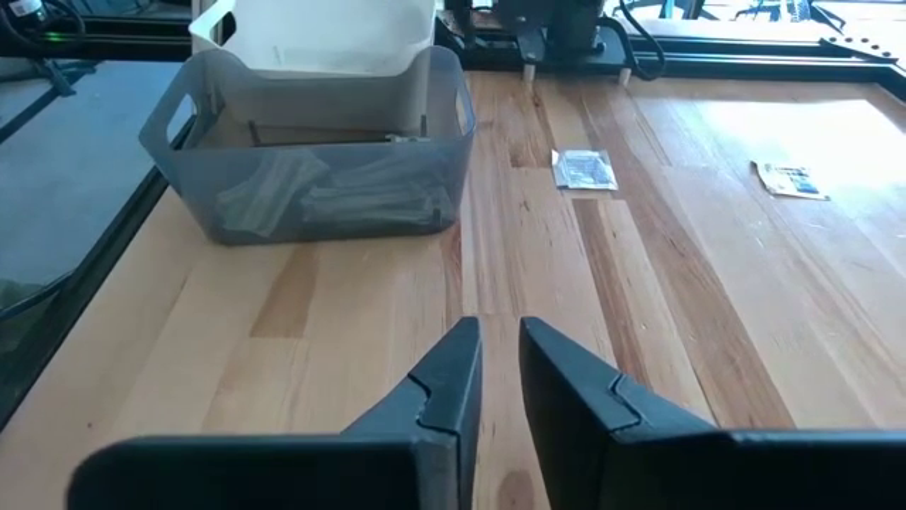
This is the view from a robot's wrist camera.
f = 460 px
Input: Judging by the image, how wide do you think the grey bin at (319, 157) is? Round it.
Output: 19 centimeters.
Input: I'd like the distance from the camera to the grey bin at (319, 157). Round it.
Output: 27 centimeters.
